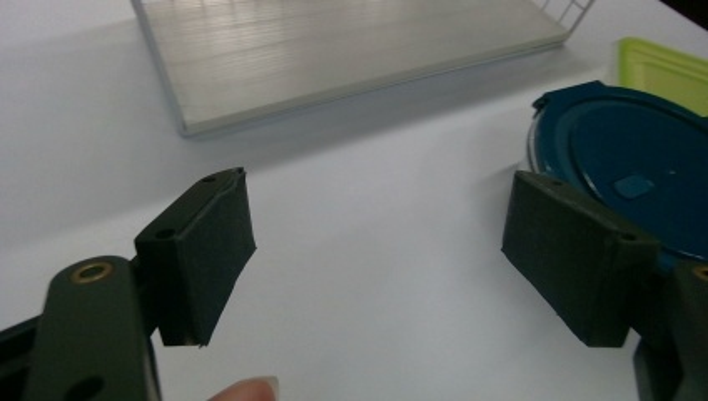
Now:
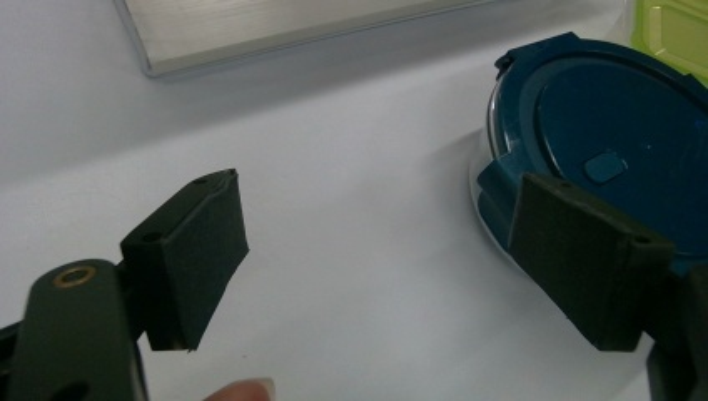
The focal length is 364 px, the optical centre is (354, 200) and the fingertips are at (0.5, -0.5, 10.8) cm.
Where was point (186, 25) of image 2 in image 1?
[217, 93]
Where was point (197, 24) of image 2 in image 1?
[227, 91]
